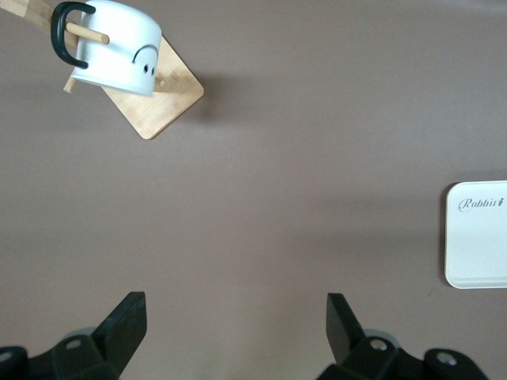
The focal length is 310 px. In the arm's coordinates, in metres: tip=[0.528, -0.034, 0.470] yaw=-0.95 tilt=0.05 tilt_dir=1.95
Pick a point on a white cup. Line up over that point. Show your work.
White cup: at (122, 65)
Going straight down, the gripper lands at: (262, 205)
Offset right in the image ≈ -0.142 m
Offset up in the image ≈ 0.192 m
Image right, in the arm's axes = (cos(yaw), sin(yaw)) = (cos(-0.95), sin(-0.95)) = (0.582, -0.813)
Image up, in the arm's axes = (-sin(yaw), cos(yaw)) = (0.813, 0.582)
Move = offset right × image right + offset up × image up = -0.142 × (0.582, -0.813) + 0.192 × (0.813, 0.582) = (0.073, 0.227) m
Goal = tip + move = (0.528, -0.034) + (0.073, 0.227) = (0.601, 0.193) m
Length of the move = √(0.073² + 0.227²) = 0.238 m
Lined up before the move (within 0.02 m)? 0.238 ≥ 0.02, so no
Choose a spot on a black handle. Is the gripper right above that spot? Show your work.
Black handle: at (60, 16)
Going straight down, the gripper lands at: (262, 205)
Offset right in the image ≈ -0.185 m
Offset up in the image ≈ 0.229 m
Image right, in the arm's axes = (cos(yaw), sin(yaw)) = (cos(-0.95), sin(-0.95)) = (0.582, -0.813)
Image up, in the arm's axes = (-sin(yaw), cos(yaw)) = (0.813, 0.582)
Move = offset right × image right + offset up × image up = -0.185 × (0.582, -0.813) + 0.229 × (0.813, 0.582) = (0.079, 0.284) m
Goal = tip + move = (0.528, -0.034) + (0.079, 0.284) = (0.607, 0.250) m
Length of the move = √(0.079² + 0.284²) = 0.295 m
Lined up (within 0.02 m)? 0.295 ≥ 0.02, so no
